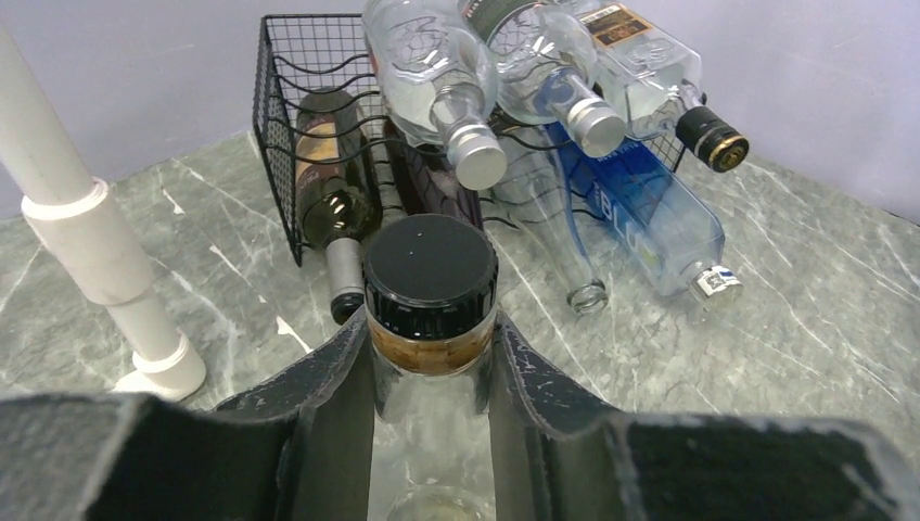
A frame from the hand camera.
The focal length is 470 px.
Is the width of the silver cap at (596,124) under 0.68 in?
Nope.

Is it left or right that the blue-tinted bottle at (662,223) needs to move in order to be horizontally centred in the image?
left

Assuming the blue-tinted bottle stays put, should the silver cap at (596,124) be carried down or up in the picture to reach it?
down

